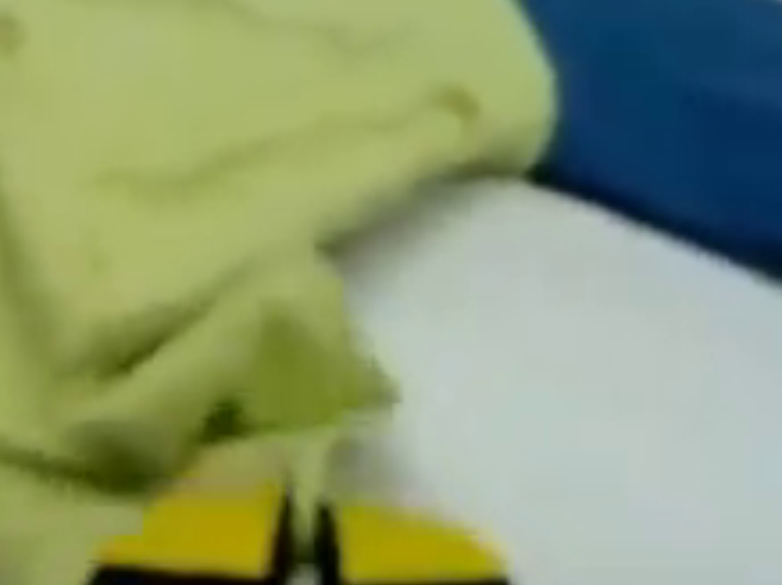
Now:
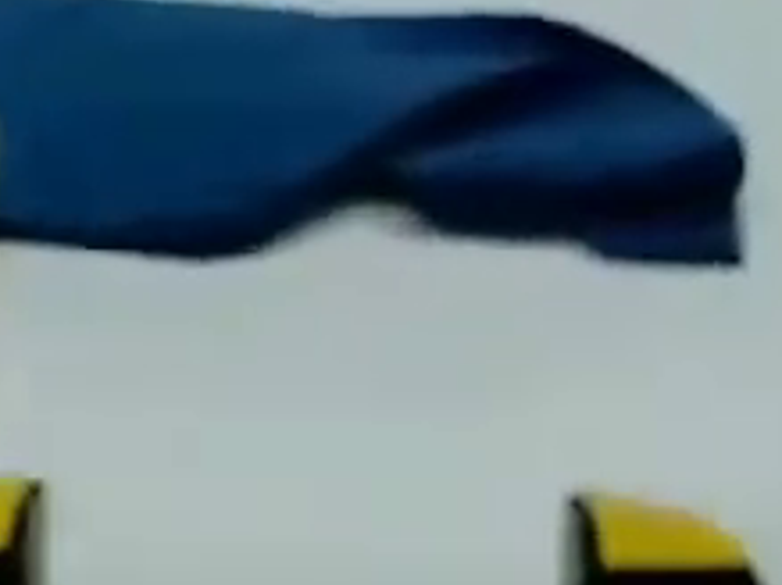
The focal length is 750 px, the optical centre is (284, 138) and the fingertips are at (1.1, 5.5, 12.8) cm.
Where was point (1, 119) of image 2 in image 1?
[553, 51]
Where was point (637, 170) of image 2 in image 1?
out of view
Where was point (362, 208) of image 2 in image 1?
out of view
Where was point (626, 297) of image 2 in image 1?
out of view
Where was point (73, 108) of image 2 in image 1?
[631, 65]
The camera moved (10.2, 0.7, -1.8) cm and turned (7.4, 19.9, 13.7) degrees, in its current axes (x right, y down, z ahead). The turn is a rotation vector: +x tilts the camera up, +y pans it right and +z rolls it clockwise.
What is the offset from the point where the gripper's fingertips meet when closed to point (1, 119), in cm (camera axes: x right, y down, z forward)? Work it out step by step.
Same point in image 1: (553, 51)
Lens distortion: too large to triangulate
Estimated depth ≈ 26.9 cm
Right of the camera ≈ -10.7 cm
Down from the camera ≈ -0.7 cm
From the fingertips = (right, down, depth) - fingertips = (-10.7, -0.7, 26.9) - (1.1, 5.5, 12.8) = (-11.8, -6.2, 14.1) cm
Between the fingers? no
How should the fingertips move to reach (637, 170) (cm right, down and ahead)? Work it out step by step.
Same point in image 1: out of view, so can't triangulate
Estimated depth ≈ 18.5 cm
Right of the camera ≈ 9.5 cm
Down from the camera ≈ 0.8 cm
From the fingertips = (right, down, depth) - fingertips = (9.5, 0.8, 18.5) - (1.1, 5.5, 12.8) = (8.4, -4.7, 5.7) cm
Between the fingers? no
